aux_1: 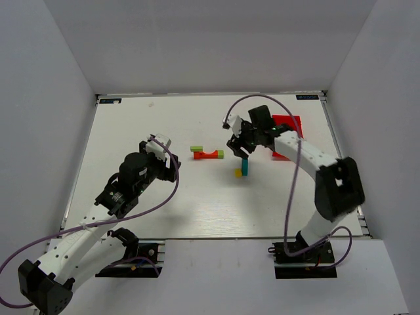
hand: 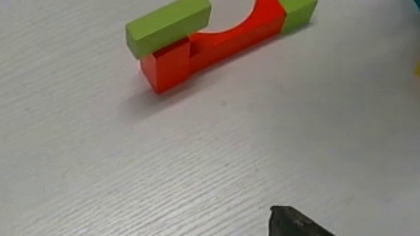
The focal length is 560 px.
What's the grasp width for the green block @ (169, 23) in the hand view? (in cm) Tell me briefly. The green block @ (169, 23) in the hand view: about 2.1 cm.
